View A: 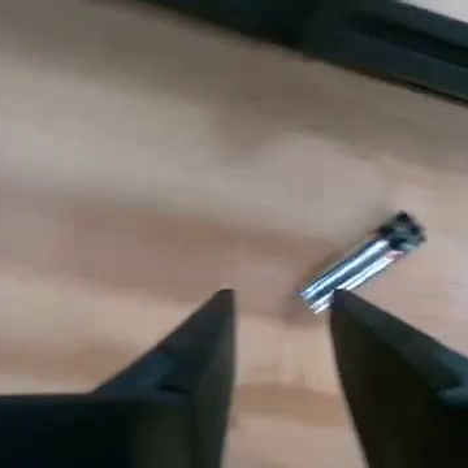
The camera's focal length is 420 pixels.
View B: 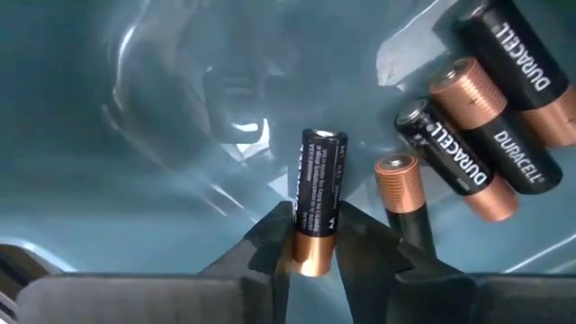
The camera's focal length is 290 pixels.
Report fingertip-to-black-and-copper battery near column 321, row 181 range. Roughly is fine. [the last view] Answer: 3 cm
